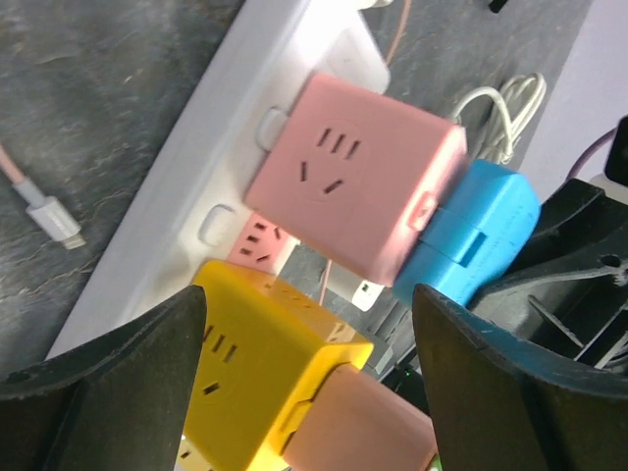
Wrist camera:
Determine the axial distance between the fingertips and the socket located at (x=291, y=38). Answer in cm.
6.9 cm
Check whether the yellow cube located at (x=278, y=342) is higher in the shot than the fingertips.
no
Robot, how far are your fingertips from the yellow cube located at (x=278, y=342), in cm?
2.1 cm
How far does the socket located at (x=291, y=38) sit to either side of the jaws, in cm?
left: 0.5 cm
